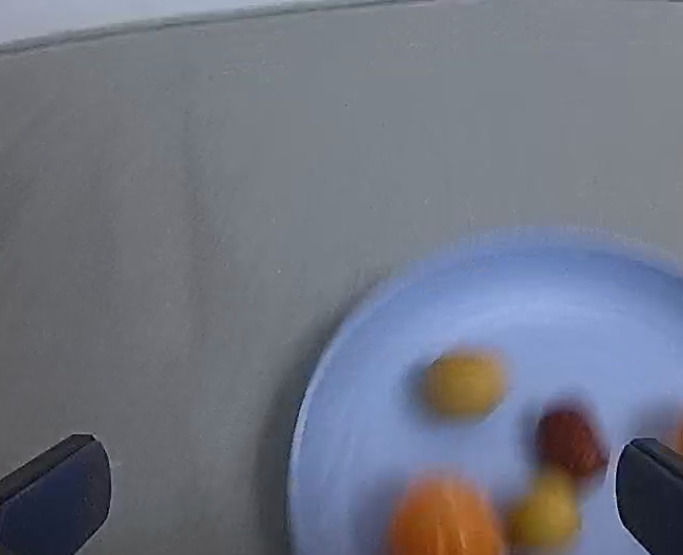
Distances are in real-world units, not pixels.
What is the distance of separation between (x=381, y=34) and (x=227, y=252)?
0.160 meters

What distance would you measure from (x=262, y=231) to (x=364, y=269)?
0.149 ft

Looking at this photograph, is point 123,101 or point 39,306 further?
point 123,101

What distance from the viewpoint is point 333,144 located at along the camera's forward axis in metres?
0.351

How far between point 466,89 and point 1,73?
24.2cm

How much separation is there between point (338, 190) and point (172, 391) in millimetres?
115

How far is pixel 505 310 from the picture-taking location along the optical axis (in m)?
0.289

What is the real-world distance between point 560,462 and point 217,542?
0.386 feet

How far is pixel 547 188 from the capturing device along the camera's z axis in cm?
34.1

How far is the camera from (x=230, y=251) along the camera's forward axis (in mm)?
314

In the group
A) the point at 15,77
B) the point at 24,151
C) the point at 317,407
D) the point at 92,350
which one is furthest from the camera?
the point at 15,77

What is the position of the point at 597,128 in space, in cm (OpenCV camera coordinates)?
(12.6, -7.3, 36.5)

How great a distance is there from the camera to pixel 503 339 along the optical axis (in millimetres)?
284

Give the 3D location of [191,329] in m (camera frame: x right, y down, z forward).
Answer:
(-0.057, 0.020, 0.292)

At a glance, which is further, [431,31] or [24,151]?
[431,31]

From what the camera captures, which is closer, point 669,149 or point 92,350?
point 92,350

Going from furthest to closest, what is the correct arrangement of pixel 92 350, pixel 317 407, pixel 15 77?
pixel 15 77 → pixel 92 350 → pixel 317 407

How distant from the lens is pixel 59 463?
0.121 metres

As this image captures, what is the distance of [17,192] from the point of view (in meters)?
0.328

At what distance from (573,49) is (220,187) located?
8.17 inches

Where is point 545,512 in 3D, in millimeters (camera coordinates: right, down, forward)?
(65, 76, 239)

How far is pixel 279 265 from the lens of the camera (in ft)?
1.020

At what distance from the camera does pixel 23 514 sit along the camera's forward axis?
105mm
